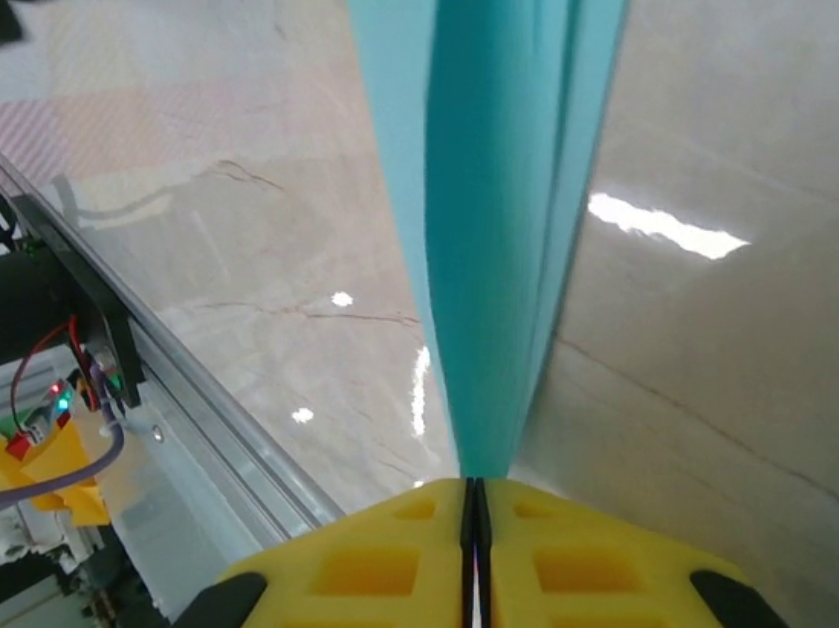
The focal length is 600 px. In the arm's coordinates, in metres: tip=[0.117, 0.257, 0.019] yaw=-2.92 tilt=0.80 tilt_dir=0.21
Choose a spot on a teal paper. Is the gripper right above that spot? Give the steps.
Teal paper: at (488, 12)
Where the gripper would land: (522, 471)
Gap right in the picture ≈ -0.007 m
Gap up in the picture ≈ 0.070 m
Picture right, in the arm's axes = (cos(yaw), sin(yaw)) = (cos(-2.92), sin(-2.92)) = (-0.976, -0.220)
Picture up, in the arm's axes = (-sin(yaw), cos(yaw)) = (0.220, -0.976)
Move = gap right · picture right + gap up · picture up = -0.007 · (-0.976, -0.220) + 0.070 · (0.220, -0.976) = (0.022, -0.067) m
Target = tip + move = (0.117, 0.257) + (0.022, -0.067) = (0.139, 0.190) m
Length of the move = √(0.022² + (-0.067)²) = 0.071 m
Lined up (within 0.02 m)? 0.071 ≥ 0.02, so no
